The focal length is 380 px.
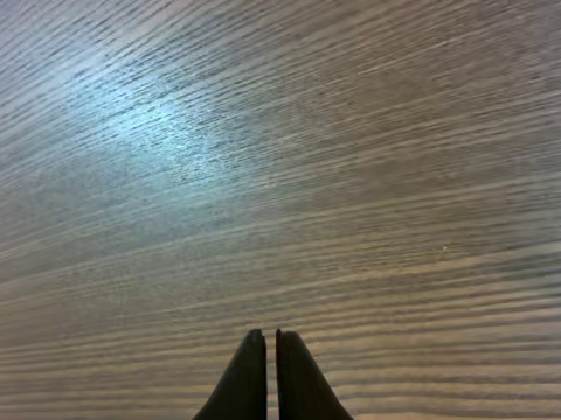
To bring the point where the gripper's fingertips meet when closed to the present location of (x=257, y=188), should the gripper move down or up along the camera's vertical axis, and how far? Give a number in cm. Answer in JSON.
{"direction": "up", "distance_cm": 4.4}

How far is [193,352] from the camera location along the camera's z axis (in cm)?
20.7

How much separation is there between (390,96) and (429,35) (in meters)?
0.022

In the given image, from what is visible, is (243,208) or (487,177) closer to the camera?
(487,177)

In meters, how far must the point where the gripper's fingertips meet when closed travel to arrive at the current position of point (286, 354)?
0.019

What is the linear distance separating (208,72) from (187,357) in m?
0.150

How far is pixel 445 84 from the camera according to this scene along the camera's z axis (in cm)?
12.6

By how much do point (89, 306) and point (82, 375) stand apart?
6.0 cm

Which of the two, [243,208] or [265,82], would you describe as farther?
[243,208]

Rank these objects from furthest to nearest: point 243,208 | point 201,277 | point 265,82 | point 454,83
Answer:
point 201,277, point 243,208, point 265,82, point 454,83

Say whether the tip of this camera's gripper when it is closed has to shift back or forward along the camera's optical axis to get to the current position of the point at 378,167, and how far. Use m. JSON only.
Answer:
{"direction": "forward", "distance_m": 0.048}

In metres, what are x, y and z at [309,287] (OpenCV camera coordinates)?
(0.013, 0.035, 0.169)

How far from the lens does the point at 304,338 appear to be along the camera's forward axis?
0.586 ft

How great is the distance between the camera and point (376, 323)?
0.535ft

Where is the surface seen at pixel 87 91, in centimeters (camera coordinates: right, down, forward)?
(-9.1, -5.6, 17.7)

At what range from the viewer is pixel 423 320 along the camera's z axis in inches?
6.12

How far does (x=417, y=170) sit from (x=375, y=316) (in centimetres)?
6.5

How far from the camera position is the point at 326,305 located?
169mm

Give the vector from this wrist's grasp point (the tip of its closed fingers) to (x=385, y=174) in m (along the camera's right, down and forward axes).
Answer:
(0.040, -0.048, 0.048)

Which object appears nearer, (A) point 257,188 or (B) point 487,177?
(B) point 487,177

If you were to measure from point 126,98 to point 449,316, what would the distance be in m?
0.167

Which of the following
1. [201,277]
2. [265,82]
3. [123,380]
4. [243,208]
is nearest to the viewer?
[265,82]

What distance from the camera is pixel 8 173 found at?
21.3 cm

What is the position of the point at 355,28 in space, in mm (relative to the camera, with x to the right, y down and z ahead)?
(26, -63, 130)

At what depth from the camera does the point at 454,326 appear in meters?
0.152

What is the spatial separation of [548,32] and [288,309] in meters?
0.141

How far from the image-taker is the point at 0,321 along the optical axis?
263mm
